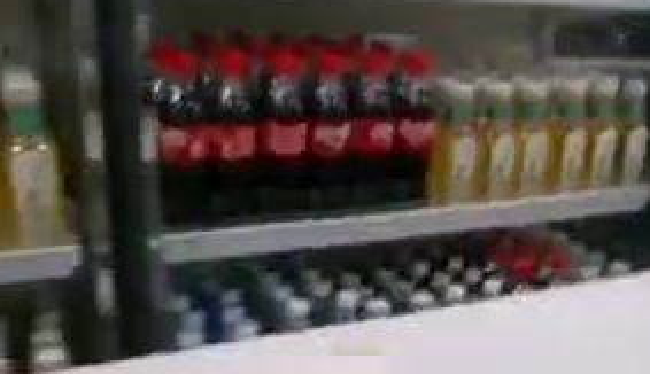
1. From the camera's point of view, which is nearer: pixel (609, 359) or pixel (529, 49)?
Pixel (609, 359)
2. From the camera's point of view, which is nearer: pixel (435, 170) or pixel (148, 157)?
Pixel (148, 157)
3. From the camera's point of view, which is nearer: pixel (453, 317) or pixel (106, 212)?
Pixel (453, 317)
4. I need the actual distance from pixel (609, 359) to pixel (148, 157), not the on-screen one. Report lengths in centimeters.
58.0 centimeters
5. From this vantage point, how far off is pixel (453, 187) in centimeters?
121.9 centimeters
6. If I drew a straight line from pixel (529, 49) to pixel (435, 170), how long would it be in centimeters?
56.5 centimeters
